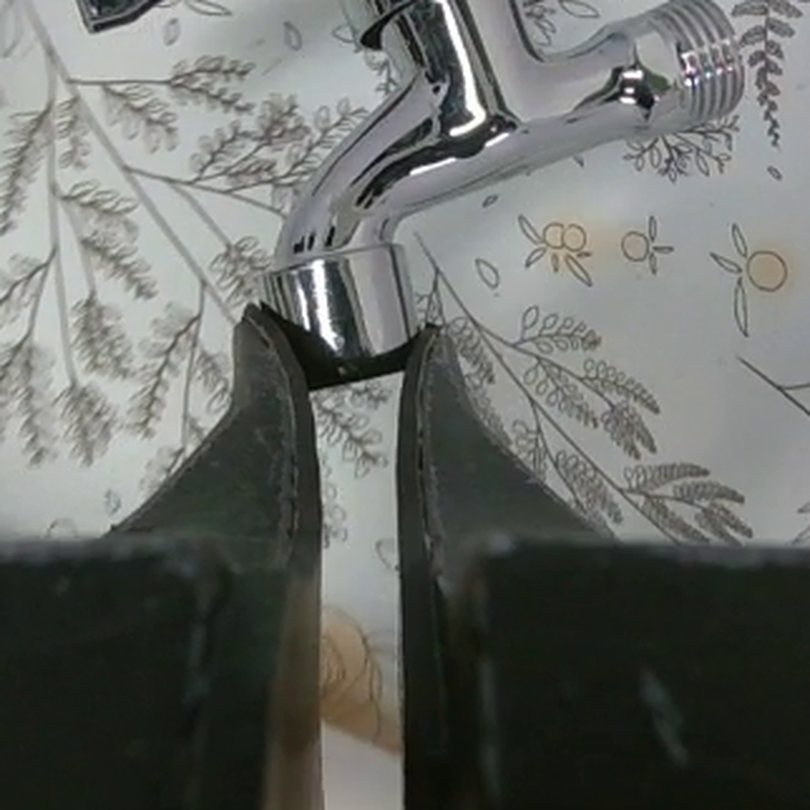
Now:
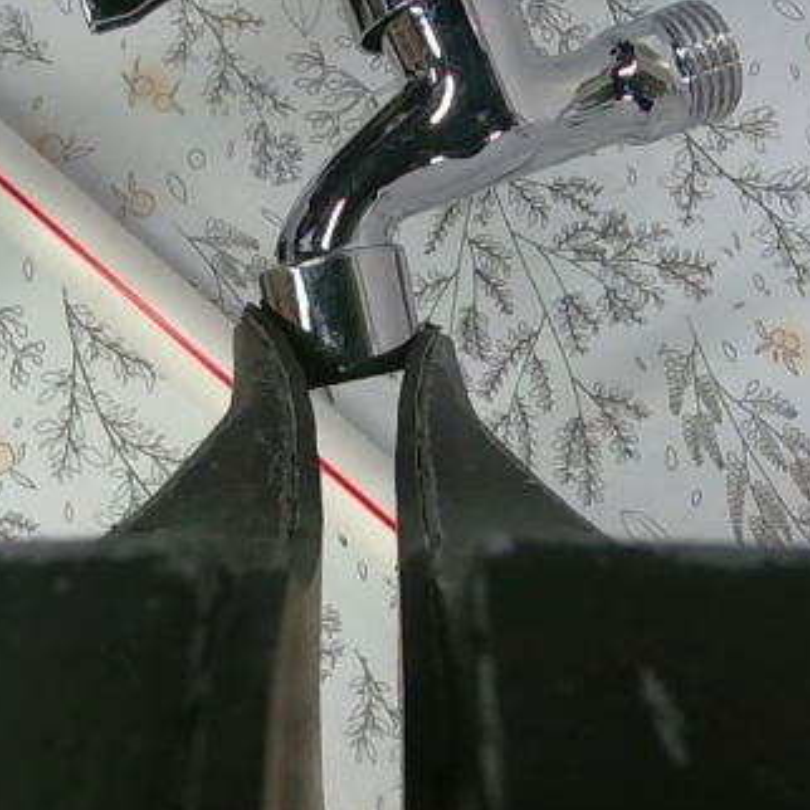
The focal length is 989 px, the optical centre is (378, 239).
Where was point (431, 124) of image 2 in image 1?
moved
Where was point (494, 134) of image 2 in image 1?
moved
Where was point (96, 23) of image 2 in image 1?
moved
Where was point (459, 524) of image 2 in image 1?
on the gripper
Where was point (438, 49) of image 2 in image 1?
moved
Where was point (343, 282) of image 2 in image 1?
moved
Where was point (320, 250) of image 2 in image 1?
moved
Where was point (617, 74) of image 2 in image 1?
moved
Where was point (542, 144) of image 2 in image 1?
moved
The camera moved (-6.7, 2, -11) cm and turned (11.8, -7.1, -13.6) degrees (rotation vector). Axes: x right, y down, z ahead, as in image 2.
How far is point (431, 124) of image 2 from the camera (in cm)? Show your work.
Match in image 1: it moved, so can't triangulate
Depth by eye ≈ 14.2 cm
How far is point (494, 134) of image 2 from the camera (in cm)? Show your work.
Match in image 1: it moved, so can't triangulate
Depth by eye ≈ 14.2 cm
